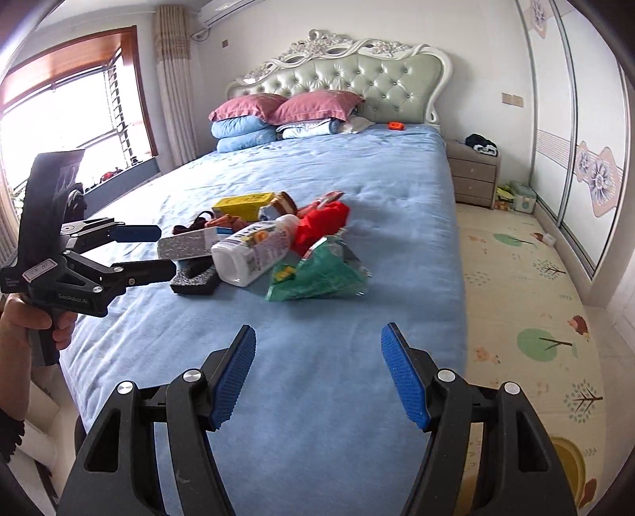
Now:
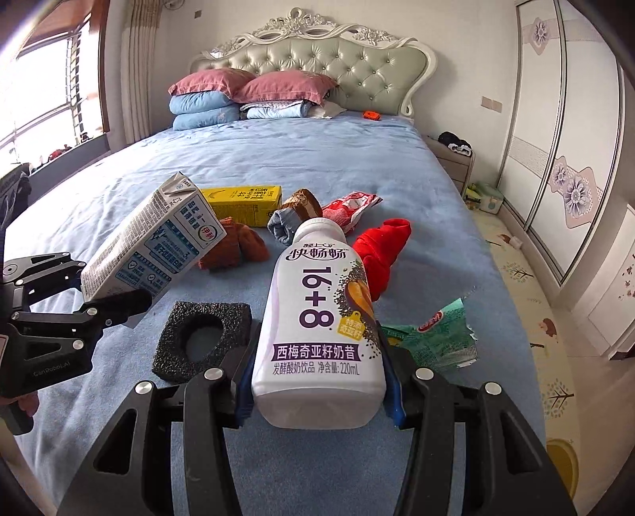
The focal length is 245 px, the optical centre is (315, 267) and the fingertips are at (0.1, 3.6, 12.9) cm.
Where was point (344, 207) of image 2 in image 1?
[317, 203]
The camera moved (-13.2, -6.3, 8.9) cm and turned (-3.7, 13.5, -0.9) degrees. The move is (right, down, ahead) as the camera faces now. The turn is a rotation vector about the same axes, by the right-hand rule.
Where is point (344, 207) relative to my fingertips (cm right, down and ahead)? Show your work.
In image 1: (317, 203)
Lens distortion: small
With the camera's turn undone = (317, 203) rotated by (3.7, -13.5, 0.9) degrees = (259, 183)
Disparity in x = 259 − 344 = -85 px
Pixels from centre = 259 − 315 = -56 px
Depth = (focal length × move right − pixels from centre × move ahead) ÷ disparity = (245 × (-13.2) − (-56) × 8.9) ÷ (-85) = (-3234 − (-498.4)) ÷ (-85) = -2735.6 ÷ (-85) = 32.2 cm
Right of the camera = (x − centre x) × depth ÷ focal length = (344 − 315) × 32.2 ÷ 245 = 3.8 cm
Down from the camera = (y − centre y) × depth ÷ focal length = (207 − 267) × 32.2 ÷ 245 = -7.9 cm
From the fingertips = (right, down, depth) − fingertips = (3.8, -7.9, 32.2) − (0.1, 3.6, 12.9) = (3.7, -11.5, 19.3) cm
Between the fingers? no
